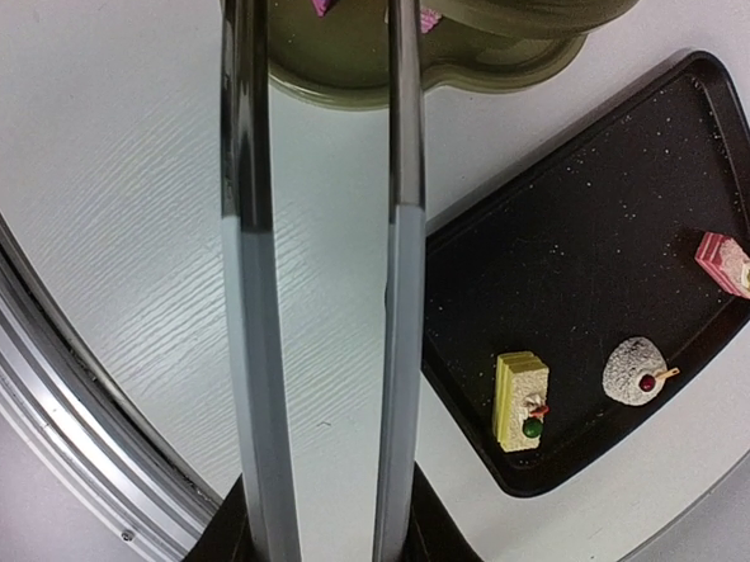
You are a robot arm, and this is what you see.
how much to nudge the hand left or right for the yellow slice at pixel [518, 397]
In inches, please. Answer in JSON. Positive means right.
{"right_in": 4.9}
How far must you still advance to be level with the yellow slice at pixel [518, 397]? In inches, please. Answer in JSON.
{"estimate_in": 5.2}
